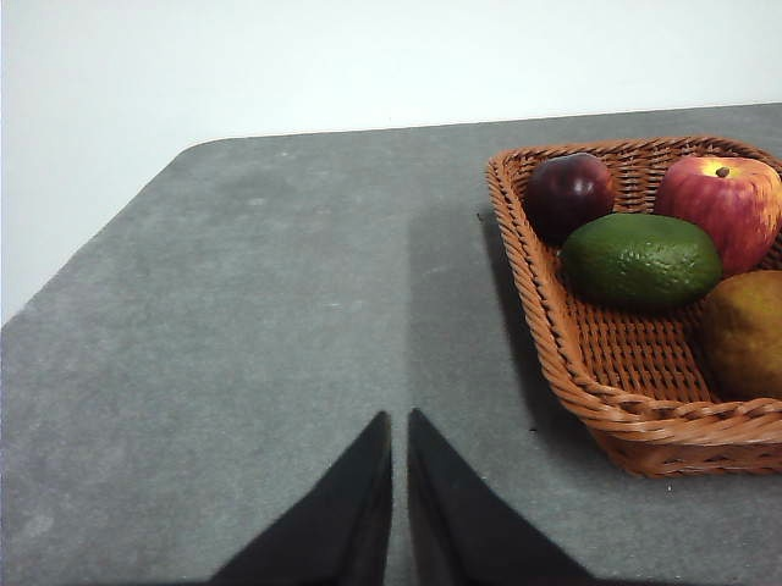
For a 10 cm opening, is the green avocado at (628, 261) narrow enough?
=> yes
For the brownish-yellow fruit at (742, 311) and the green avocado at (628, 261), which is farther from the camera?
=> the green avocado
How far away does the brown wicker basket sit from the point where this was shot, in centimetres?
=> 28 cm
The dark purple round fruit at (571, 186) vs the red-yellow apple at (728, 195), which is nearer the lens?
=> the red-yellow apple
